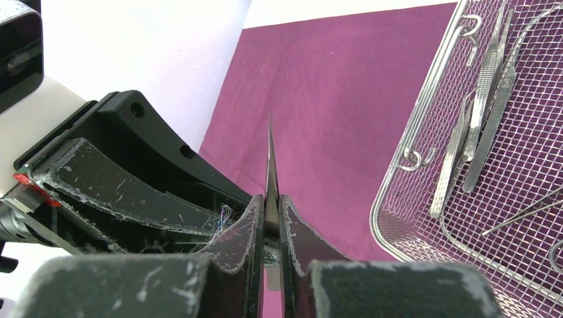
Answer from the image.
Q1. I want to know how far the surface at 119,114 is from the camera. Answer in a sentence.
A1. From the lens, the surface at 119,114 is about 13.4 centimetres away.

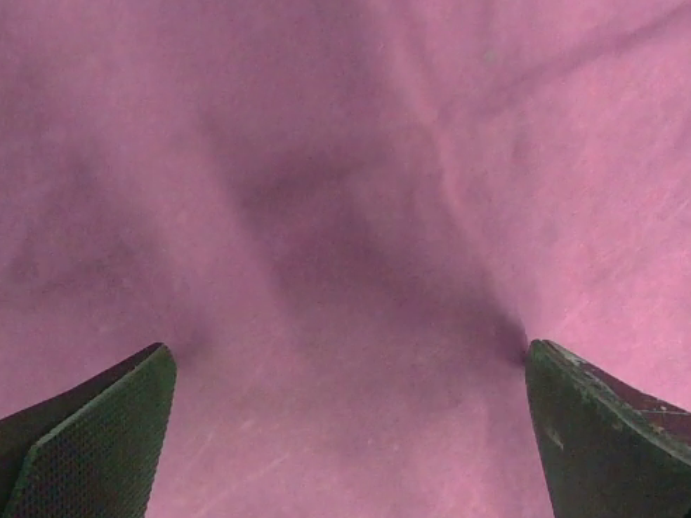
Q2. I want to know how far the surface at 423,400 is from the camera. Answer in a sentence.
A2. From the lens, the surface at 423,400 is about 16.9 centimetres away.

